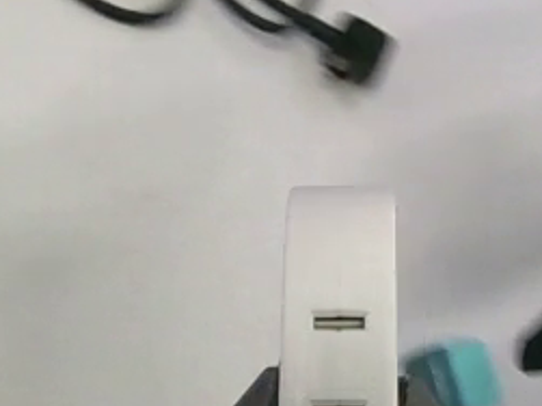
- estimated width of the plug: 1.4 inches
